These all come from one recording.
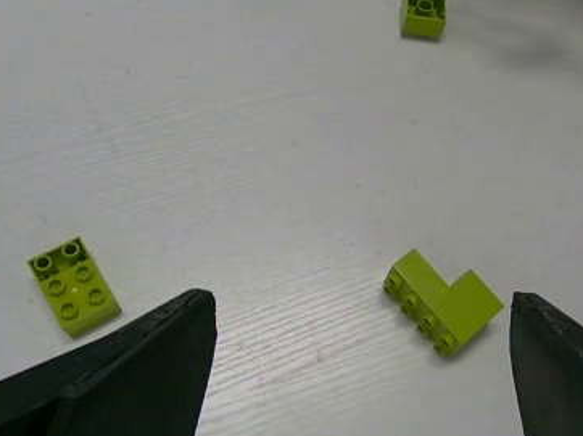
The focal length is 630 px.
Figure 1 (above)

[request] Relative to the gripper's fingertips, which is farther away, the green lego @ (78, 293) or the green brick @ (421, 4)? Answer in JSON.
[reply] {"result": "green brick"}
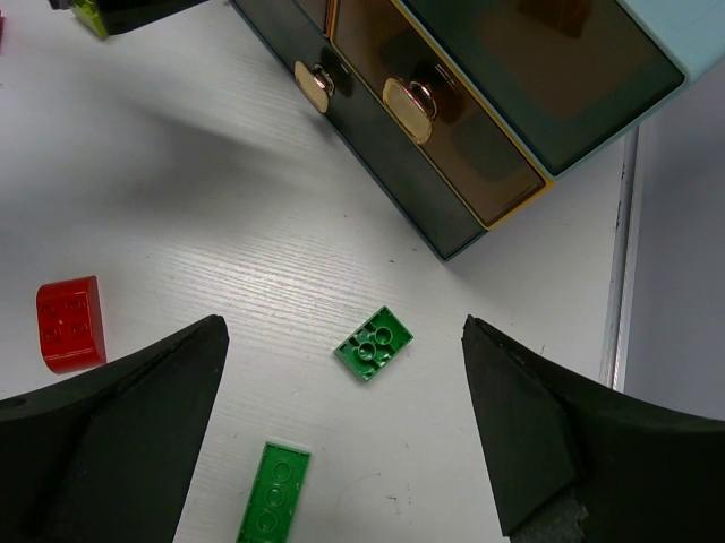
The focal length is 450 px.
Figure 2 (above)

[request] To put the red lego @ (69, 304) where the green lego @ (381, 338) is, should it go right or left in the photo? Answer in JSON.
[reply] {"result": "right"}
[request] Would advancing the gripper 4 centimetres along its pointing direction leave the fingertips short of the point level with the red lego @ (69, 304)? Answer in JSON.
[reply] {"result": true}
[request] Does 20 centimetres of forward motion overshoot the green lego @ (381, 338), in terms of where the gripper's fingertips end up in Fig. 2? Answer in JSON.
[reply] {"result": true}
